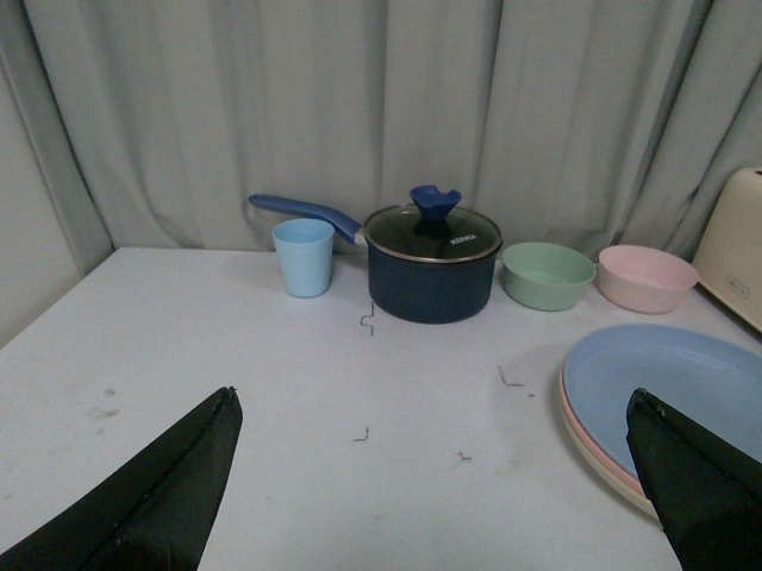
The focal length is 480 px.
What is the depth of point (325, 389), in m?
0.475
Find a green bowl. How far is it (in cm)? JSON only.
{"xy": [532, 284], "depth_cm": 58.7}
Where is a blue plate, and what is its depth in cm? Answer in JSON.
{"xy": [699, 374], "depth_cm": 47.6}
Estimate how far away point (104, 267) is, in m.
0.678
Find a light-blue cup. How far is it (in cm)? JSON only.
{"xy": [303, 240], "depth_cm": 62.8}
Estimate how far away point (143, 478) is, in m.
0.071
